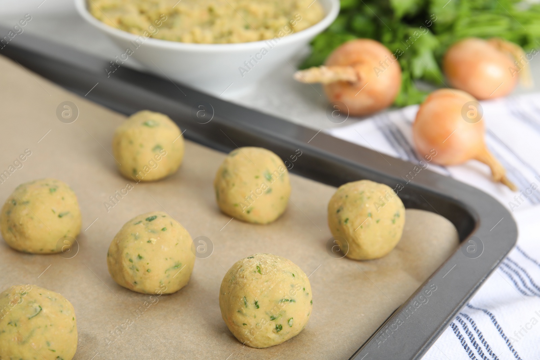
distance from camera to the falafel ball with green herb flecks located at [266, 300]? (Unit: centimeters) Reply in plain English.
The falafel ball with green herb flecks located at [266, 300] lies at roughly 32.9 cm from the camera.
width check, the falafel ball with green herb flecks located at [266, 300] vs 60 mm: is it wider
no
